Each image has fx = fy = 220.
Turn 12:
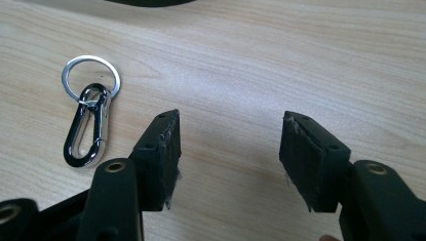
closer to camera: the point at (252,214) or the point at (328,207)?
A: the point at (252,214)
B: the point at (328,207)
B
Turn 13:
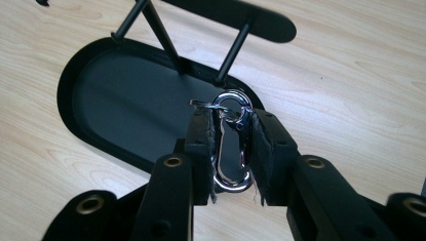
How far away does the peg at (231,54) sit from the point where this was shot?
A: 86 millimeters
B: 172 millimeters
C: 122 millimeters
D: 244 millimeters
C
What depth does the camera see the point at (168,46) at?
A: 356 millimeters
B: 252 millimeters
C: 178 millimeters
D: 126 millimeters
B
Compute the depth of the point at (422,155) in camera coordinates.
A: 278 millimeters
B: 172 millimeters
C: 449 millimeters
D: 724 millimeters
A
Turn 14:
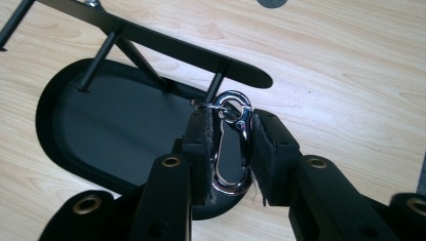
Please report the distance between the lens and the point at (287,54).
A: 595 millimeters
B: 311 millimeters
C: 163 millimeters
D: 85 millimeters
B
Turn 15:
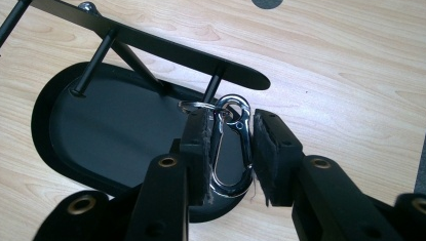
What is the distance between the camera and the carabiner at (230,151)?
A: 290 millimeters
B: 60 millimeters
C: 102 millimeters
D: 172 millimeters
A
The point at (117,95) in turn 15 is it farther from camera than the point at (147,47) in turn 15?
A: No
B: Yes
B
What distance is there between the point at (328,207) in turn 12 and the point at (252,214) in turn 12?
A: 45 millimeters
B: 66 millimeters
A
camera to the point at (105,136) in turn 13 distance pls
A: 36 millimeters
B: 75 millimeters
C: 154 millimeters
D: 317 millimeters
D
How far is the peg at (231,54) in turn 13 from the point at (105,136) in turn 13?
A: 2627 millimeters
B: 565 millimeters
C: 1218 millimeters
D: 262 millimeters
D
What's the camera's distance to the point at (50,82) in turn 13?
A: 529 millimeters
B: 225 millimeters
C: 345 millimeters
C
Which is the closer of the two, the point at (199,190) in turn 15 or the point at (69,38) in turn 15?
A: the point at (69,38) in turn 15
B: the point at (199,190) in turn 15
B
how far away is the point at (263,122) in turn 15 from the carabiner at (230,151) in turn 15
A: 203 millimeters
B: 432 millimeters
A
